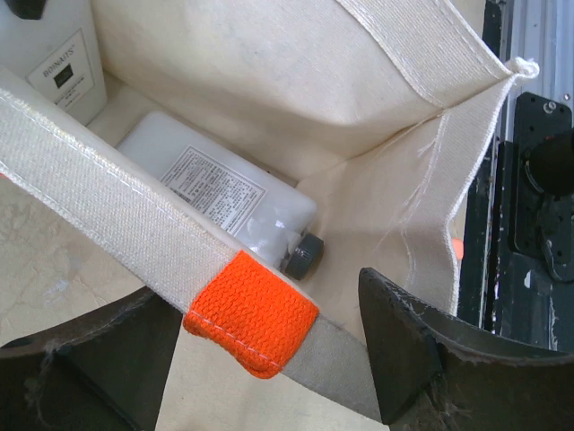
Q: Suppose you drive the end effector forward by 6.1 centimeters. Would you still come up short of the canvas bag @ (369, 101)?
[1] Yes
[2] No
A: 1
Q: On which side, left or right, of the fingers is the canvas bag @ (369, 101)?
[1] left
[2] right
A: 2
Q: How much more forward travel do the fingers need to be level with the white bottle @ (267, 215)?
[1] 9.6 centimeters
[2] 17.4 centimeters
A: 1
